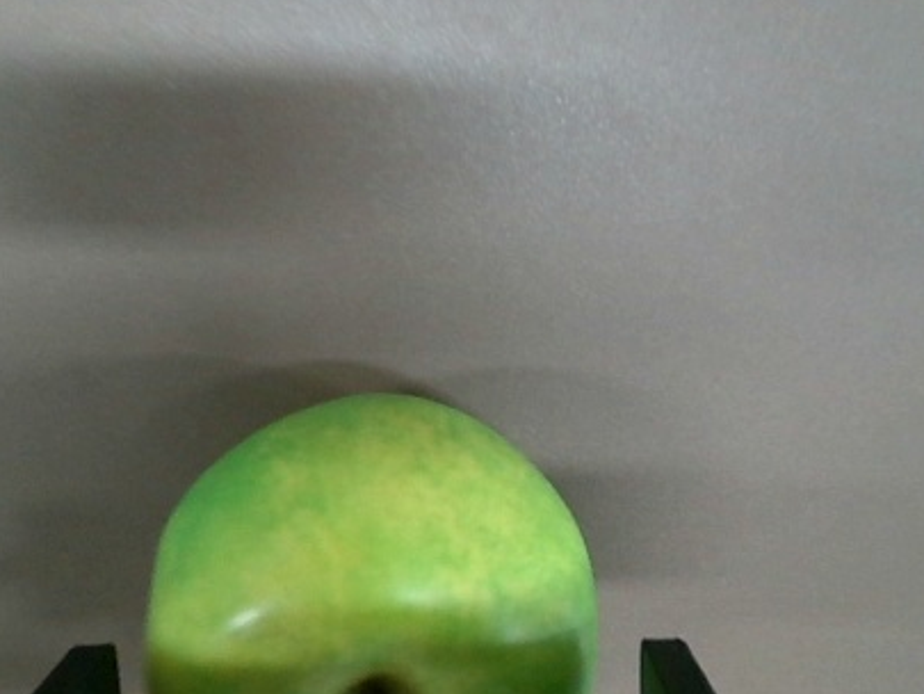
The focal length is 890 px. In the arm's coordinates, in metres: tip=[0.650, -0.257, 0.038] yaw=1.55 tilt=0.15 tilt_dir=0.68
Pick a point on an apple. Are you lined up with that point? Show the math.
Apple: pixel (370, 617)
Going straight down, the gripper lands at: (380, 658)
Offset right in the image ≈ -0.001 m
Offset up in the image ≈ 0.023 m
Image right, in the arm's axes = (cos(yaw), sin(yaw)) = (cos(1.55), sin(1.55)) = (0.021, 1.000)
Image up, in the arm's axes = (-sin(yaw), cos(yaw)) = (-1.000, 0.021)
Move = offset right * image right + offset up * image up = -0.001 * (0.021, 1.000) + 0.023 * (-1.000, 0.021) = (-0.023, -0.001) m
Target = tip + move = (0.650, -0.257) + (-0.023, -0.001) = (0.627, -0.258) m
Length of the move = sqrt((-0.023)^2 + (-0.001)^2) = 0.023 m
Lined up (within 0.02 m)? 0.023 >= 0.02, so no
